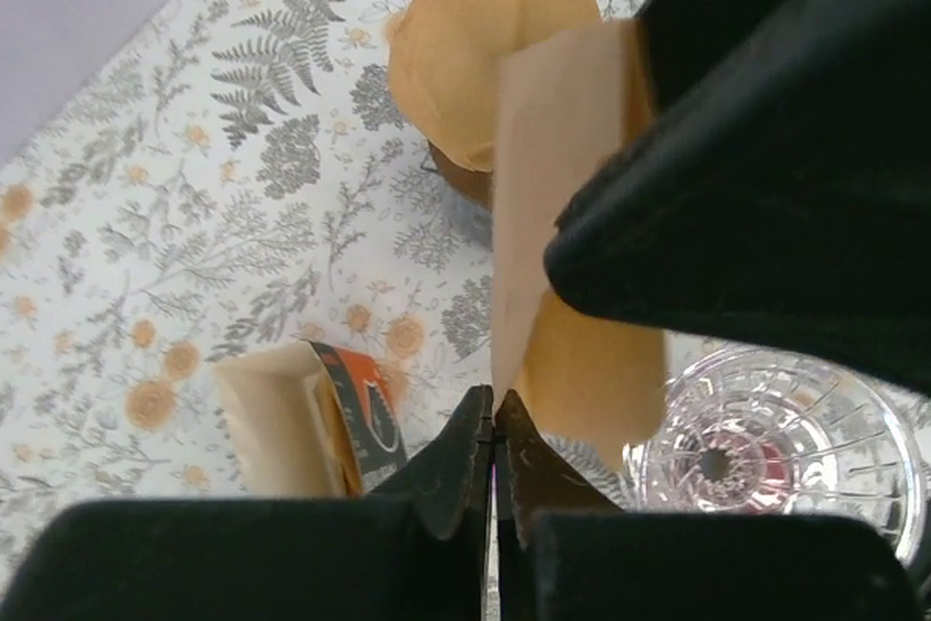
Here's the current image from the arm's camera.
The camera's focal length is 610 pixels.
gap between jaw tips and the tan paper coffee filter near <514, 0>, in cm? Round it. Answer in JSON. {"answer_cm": 24}
